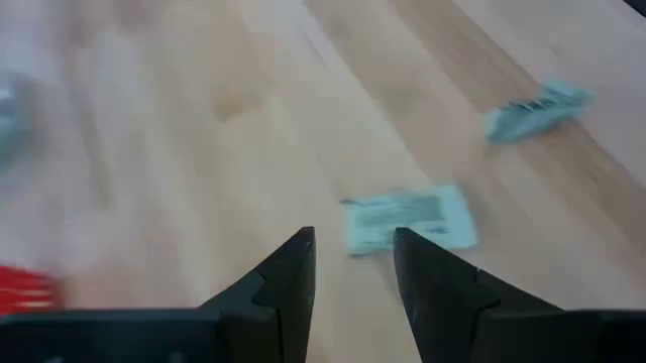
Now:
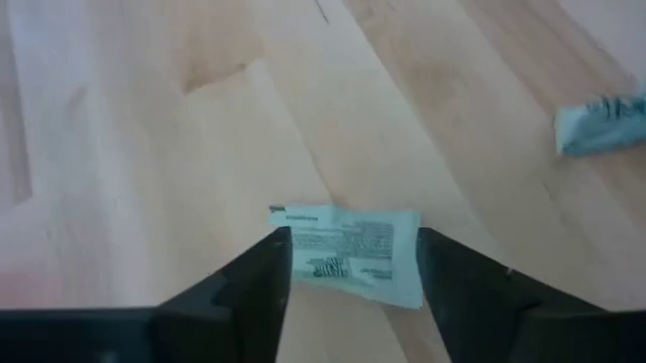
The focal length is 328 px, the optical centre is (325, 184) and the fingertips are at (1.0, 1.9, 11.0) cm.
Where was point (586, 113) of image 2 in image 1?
[501, 114]
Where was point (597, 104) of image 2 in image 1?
[508, 107]
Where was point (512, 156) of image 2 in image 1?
[458, 148]
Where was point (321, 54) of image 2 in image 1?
[317, 86]
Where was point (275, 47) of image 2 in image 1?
[282, 83]
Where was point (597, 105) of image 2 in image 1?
[508, 108]
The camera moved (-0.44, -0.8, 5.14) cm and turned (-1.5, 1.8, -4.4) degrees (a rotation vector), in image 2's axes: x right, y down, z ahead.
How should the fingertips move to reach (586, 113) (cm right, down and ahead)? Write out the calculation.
In image 1: (501, 114)
Lens distortion: small
With the camera's turn undone = (501, 114) rotated by (1.5, -1.8, 4.4) degrees = (494, 119)
Shift in x = 494 - 586 = -92 px
Pixels from centre = 494 - 325 = 169 px
Depth = (focal length × move right - pixels from centre × move ahead) / shift = (328 × (-0.44) - 169 × 5.14) / (-92) = (-144.32 - 868.66) / (-92) = -1012.98 / (-92) = 11.0 cm
Right of the camera = (x - centre x) × depth / focal length = (586 - 325) × 11.0 / 328 = 8.8 cm
Down from the camera = (y - centre y) × depth / focal length = (113 - 184) × 11.0 / 328 = -2.4 cm
From the fingertips = (right, down, depth) - fingertips = (8.8, -2.4, 11.0) - (1.0, 1.9, 11.0) = (7.8, -4.3, 0.0) cm
Is that point where the fingertips would close? no
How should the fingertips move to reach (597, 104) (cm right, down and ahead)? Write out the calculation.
In image 1: (508, 107)
Lens distortion: small
With the camera's turn undone = (508, 107) rotated by (1.5, -1.8, 4.4) degrees = (501, 113)
Shift in x = 501 - 597 = -96 px
Pixels from centre = 501 - 325 = 176 px
Depth = (focal length × move right - pixels from centre × move ahead) / shift = (328 × (-0.44) - 176 × 5.14) / (-96) = (-144.32 - 904.64) / (-96) = -1048.96 / (-96) = 10.9 cm
Right of the camera ≈ 9.2 cm
Down from the camera ≈ -2.7 cm
From the fingertips = (right, down, depth) - fingertips = (9.2, -2.7, 10.9) - (1.0, 1.9, 11.0) = (8.2, -4.6, -0.1) cm
Is that point where the fingertips would close? no
